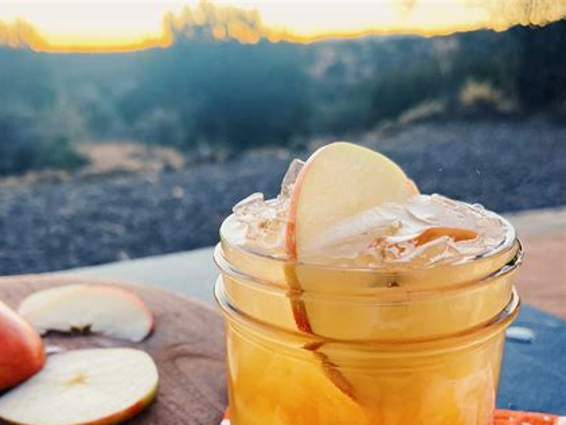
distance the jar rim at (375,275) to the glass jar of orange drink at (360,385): 0.034 meters
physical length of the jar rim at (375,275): 0.083 meters
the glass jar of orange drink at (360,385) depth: 0.319 meters
